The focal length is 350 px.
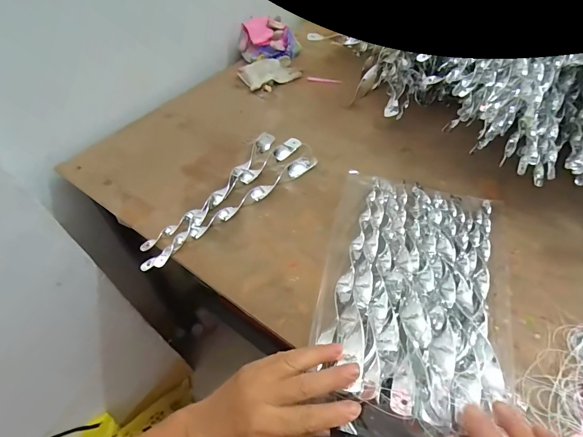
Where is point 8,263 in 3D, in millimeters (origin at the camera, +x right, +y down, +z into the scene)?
(-395, 62, 495)

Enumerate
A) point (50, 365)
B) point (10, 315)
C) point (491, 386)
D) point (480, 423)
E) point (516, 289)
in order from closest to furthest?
1. point (480, 423)
2. point (491, 386)
3. point (516, 289)
4. point (10, 315)
5. point (50, 365)

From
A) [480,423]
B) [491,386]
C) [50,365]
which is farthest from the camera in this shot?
[50,365]

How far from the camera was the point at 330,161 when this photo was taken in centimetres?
57.5

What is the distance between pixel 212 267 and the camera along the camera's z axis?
43.8cm

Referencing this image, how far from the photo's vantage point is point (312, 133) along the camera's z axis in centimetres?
63.4

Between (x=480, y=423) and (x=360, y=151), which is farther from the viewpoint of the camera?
(x=360, y=151)

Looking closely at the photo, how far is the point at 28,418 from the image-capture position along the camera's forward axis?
25.34 inches

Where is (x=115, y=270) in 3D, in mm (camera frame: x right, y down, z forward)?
(-397, 116, 793)

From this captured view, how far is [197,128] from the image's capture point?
2.231ft

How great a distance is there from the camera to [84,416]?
76.1cm

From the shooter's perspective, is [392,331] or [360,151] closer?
[392,331]

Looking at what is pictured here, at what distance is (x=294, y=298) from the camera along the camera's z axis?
40.3 centimetres

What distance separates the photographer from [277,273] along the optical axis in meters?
0.427

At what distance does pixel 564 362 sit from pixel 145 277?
85.2 cm

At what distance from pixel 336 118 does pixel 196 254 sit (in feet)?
1.233

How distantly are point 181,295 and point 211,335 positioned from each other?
231 mm

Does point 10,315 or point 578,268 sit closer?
point 578,268

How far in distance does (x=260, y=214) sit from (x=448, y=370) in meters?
0.300

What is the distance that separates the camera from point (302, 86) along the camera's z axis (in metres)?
0.734

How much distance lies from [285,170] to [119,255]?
0.476 meters

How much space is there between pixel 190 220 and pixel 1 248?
252 mm

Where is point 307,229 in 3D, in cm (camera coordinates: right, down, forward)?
(2.2, 1.5, 46.6)
